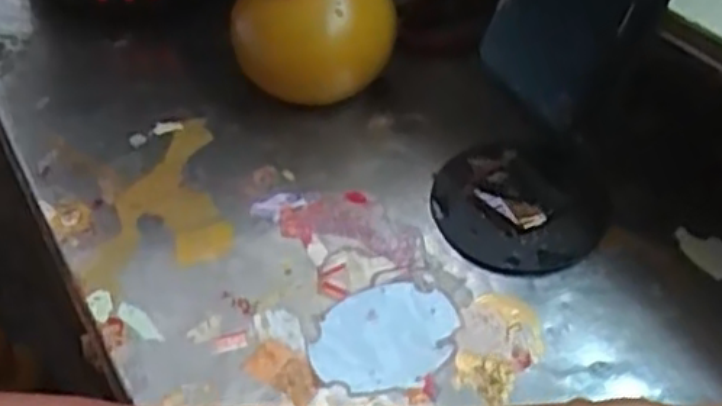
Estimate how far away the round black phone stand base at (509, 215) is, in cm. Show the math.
Edges: (430, 206), (608, 206)
Actual span ≈ 9.5 cm
Span in the image = 608 − 430 = 178 px
Focal length ≈ 880 px
Distance = focal length × actual span / span in the image = 880 × 9.5 / 178 = 47.0 cm
